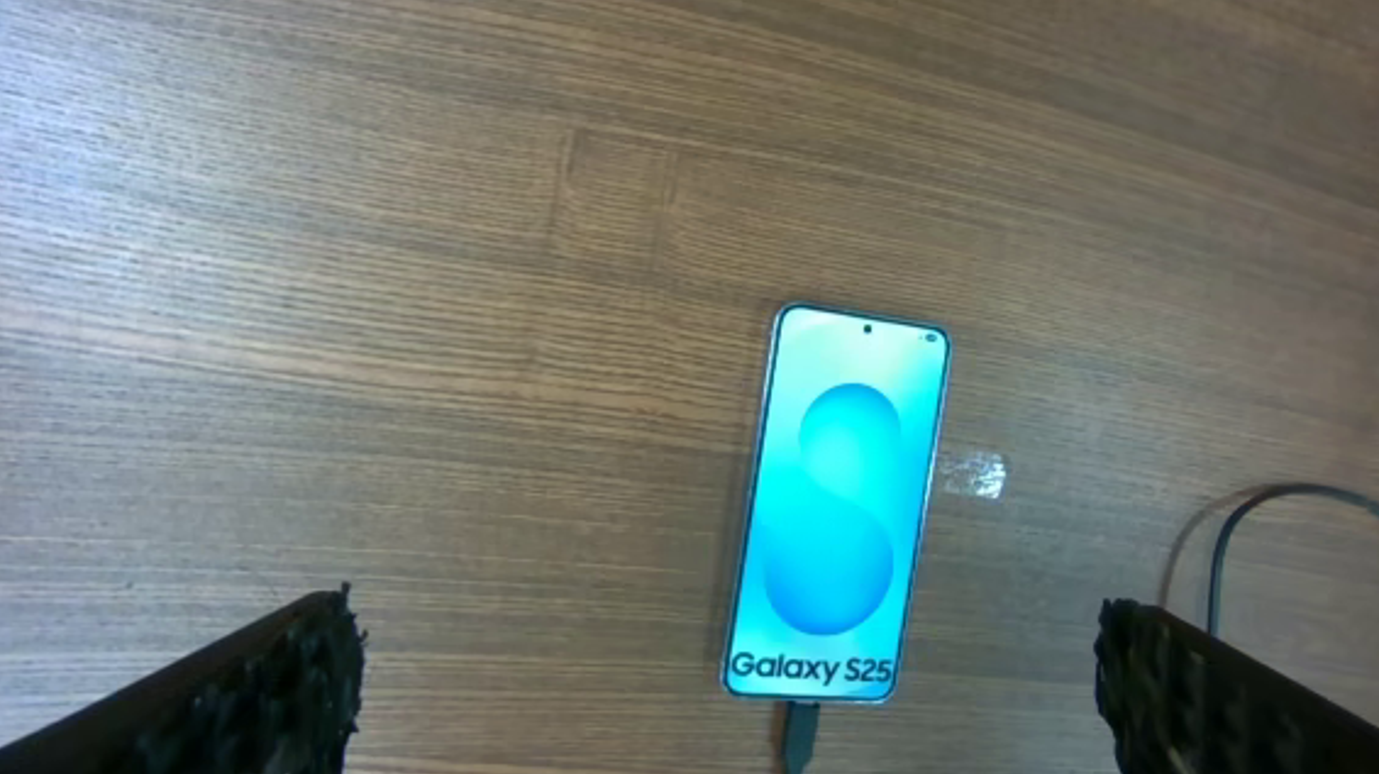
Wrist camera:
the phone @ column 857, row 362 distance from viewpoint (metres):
0.294
